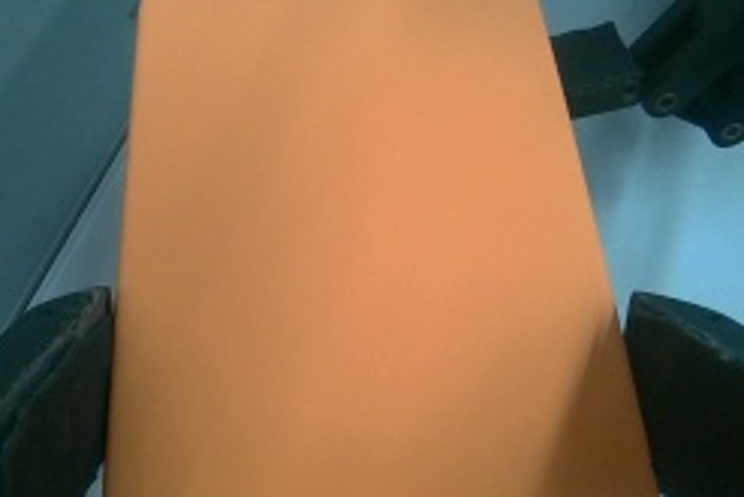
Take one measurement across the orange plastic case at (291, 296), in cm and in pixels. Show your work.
Real span ~ 6.5 cm
Opposite edges: (118, 296), (609, 296)
Span in pixels = 609 - 118 = 491 px
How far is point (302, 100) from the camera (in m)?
0.099
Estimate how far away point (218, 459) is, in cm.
7.8
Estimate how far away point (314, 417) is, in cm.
7.9
